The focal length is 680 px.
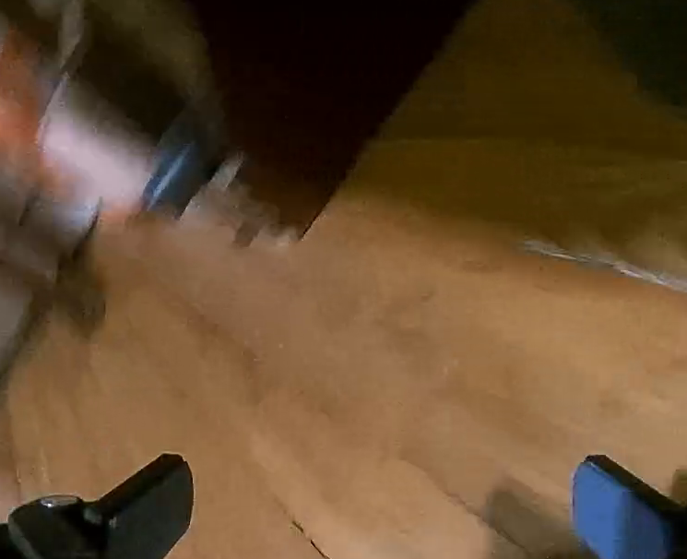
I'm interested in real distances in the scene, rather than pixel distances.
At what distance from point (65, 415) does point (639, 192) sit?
0.724 meters

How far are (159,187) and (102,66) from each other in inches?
12.91

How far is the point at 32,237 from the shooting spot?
1.199 meters

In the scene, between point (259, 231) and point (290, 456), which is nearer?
point (290, 456)

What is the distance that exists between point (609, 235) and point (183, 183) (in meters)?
0.396

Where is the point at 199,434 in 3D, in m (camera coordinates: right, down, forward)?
(-0.112, 0.120, 0.517)

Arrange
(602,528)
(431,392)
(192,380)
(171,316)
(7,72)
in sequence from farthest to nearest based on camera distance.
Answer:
(7,72) → (171,316) → (192,380) → (431,392) → (602,528)

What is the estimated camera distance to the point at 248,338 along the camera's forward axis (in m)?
0.550

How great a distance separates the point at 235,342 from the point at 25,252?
2.698 feet

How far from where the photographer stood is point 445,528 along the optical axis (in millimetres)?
298

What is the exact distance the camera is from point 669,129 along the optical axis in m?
0.335

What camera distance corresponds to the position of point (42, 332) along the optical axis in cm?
112.8

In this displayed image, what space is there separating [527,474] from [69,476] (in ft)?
1.858

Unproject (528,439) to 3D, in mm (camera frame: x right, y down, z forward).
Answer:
(82, 71, 293)

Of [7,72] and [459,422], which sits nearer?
[459,422]

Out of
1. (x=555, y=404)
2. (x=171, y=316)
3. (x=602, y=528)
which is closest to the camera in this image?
(x=602, y=528)

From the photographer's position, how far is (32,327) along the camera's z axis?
1.210 meters

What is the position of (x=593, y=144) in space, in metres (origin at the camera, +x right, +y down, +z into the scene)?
(0.144, -0.079, 0.376)

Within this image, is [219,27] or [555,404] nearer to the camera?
[555,404]

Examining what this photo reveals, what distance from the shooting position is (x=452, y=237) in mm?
426

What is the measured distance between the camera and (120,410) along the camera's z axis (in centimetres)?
67.0

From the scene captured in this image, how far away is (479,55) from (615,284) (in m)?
0.307

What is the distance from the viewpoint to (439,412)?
0.345 meters
